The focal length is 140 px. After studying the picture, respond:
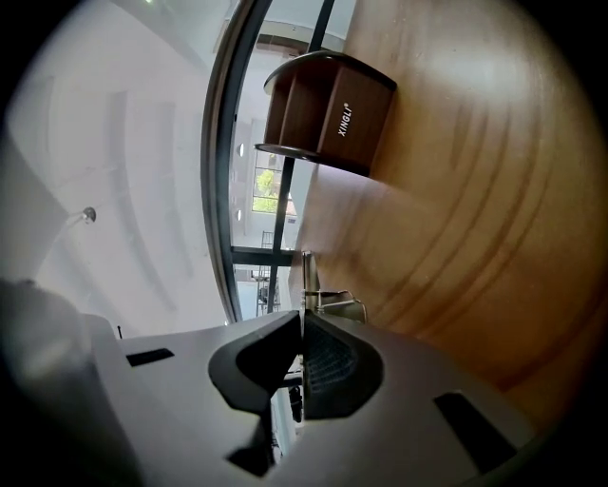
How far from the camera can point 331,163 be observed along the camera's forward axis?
162 millimetres

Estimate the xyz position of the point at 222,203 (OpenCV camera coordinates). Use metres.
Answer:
(-0.233, -0.109, 0.379)

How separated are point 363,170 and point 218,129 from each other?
0.360 meters

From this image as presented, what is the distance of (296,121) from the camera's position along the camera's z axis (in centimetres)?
16.5

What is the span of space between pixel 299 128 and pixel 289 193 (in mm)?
254

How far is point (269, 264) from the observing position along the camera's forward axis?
54.7cm

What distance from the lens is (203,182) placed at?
32.8cm

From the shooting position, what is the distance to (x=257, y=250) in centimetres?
53.2

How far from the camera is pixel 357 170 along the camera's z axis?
16.5 cm

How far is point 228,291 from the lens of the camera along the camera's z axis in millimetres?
580

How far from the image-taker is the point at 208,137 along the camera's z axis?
271 mm

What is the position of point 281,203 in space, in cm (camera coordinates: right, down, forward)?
(-6.5, -11.5, 43.2)

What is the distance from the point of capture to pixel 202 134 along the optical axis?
0.262 meters

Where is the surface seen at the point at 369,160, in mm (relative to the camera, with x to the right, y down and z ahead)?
(85, -102, 159)
